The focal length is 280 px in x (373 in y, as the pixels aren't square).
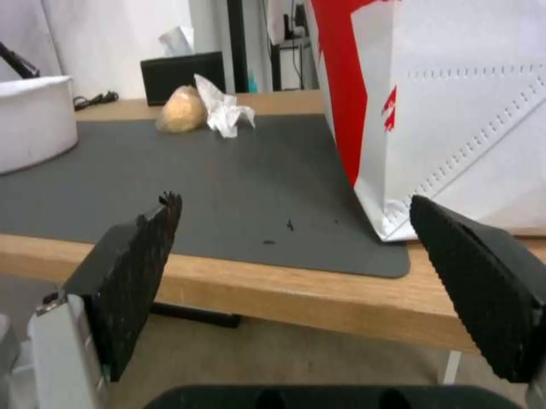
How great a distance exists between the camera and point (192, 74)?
747mm

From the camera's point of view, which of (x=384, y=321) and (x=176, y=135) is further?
(x=176, y=135)

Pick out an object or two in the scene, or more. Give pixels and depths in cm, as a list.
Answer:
- bag (443,113): 19.3 cm

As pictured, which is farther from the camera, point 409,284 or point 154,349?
point 154,349

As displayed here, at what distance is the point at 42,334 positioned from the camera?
64 mm

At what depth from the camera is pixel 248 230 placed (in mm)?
280

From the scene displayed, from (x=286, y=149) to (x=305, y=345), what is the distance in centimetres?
88.3

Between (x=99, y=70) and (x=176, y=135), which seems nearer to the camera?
(x=176, y=135)

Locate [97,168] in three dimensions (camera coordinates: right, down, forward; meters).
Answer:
(-0.287, -0.043, 0.453)

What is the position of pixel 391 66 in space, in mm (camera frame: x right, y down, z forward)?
(82, -72, 191)

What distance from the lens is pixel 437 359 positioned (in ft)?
3.497

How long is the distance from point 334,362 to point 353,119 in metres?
1.037

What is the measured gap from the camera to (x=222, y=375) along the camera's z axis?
3.579 ft

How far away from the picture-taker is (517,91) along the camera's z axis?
0.182m

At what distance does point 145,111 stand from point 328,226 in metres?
0.687

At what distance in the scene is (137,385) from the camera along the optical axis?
109.5 cm

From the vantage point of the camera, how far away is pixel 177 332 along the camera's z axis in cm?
127.5

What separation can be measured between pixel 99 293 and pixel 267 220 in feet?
0.736
